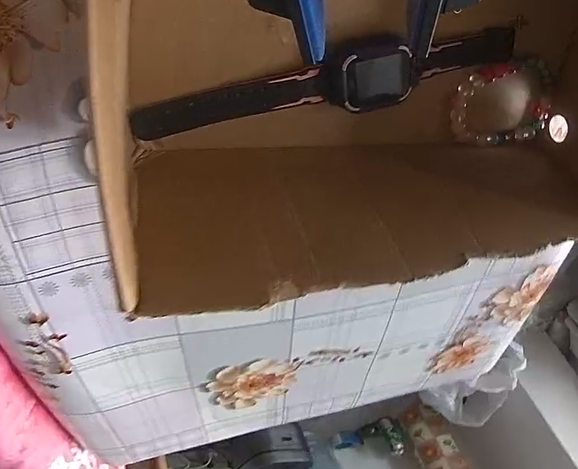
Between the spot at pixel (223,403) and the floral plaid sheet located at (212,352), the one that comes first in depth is the floral plaid sheet located at (212,352).
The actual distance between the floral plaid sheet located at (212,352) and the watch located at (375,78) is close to 28.5 cm.
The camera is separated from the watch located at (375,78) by 23.8 cm.
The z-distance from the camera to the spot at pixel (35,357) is 33.3 cm.
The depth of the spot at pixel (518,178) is 27.7 cm.
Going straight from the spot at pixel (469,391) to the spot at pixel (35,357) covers 159.6 cm.
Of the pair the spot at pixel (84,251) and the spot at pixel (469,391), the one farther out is the spot at pixel (469,391).
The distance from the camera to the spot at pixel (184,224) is 21.3 cm.
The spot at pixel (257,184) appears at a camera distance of 24.2 cm.
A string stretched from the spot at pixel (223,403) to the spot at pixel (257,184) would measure 33.1 cm.
